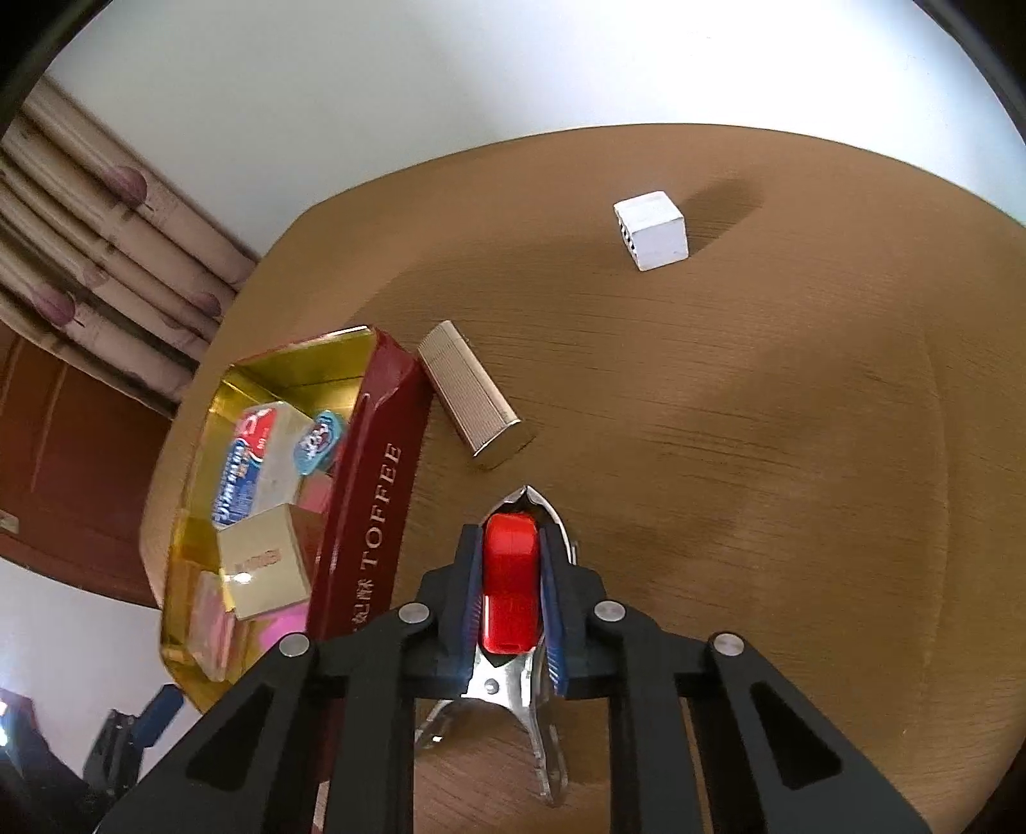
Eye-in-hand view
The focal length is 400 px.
Is the ribbed gold bar box's width under 51 mm?
Yes.

Work out whether the small red block or the white cube is the more distant one. Reply in plain English.
Of the pair the small red block and the white cube, the one farther out is the white cube.

Given the metal spring clip and the ribbed gold bar box, return the one closer to the camera. Reply in plain English.
Comparing how far the metal spring clip and the ribbed gold bar box are from the camera, the nearer is the metal spring clip.

